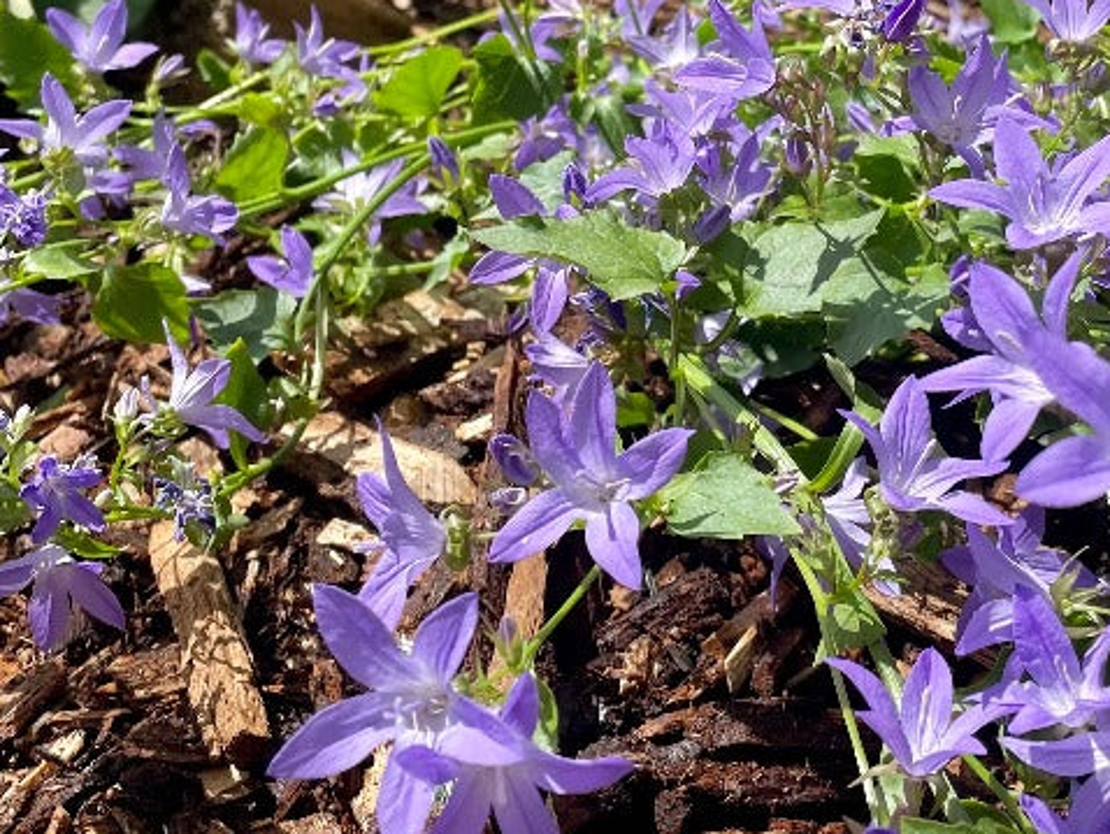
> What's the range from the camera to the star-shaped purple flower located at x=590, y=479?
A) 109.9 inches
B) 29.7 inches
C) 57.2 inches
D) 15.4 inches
D)
